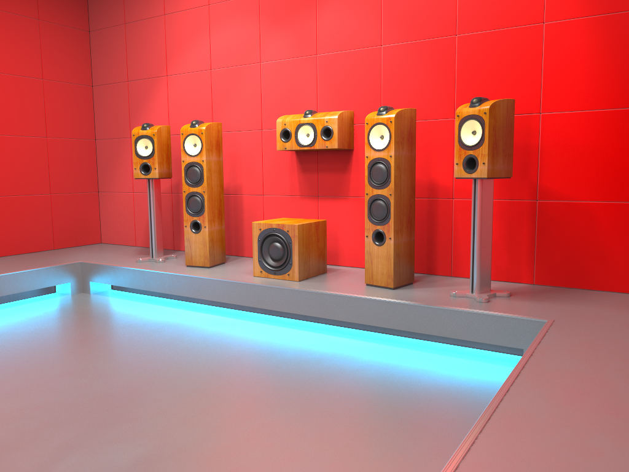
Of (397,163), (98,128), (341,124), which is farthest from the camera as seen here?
(98,128)

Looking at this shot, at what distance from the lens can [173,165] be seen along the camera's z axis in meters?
4.71

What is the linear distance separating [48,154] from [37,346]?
2445 mm

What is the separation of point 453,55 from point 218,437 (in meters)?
2.60

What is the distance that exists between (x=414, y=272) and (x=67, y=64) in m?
3.66

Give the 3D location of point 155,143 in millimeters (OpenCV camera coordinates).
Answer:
(-1186, -690, 4068)

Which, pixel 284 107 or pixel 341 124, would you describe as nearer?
pixel 341 124

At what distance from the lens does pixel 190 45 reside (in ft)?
14.7

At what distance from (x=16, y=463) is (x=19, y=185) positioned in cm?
344

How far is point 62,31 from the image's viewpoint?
4.88 metres

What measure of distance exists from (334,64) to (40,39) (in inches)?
107

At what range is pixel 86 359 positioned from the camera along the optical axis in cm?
275

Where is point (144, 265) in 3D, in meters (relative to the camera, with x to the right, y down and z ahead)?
(-1.26, 0.22, 4.04)

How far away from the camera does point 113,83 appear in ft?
16.4

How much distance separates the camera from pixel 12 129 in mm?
4549

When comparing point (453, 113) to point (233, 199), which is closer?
point (453, 113)

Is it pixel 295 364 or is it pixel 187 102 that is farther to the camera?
pixel 187 102

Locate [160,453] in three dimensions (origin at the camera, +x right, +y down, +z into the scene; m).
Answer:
(-0.52, 0.73, 1.83)

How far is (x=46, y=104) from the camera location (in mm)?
4791

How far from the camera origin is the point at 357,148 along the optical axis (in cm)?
376

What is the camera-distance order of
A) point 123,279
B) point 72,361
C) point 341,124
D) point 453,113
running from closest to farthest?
point 72,361
point 453,113
point 341,124
point 123,279

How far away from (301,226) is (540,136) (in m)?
1.50

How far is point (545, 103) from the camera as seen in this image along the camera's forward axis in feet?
10.2
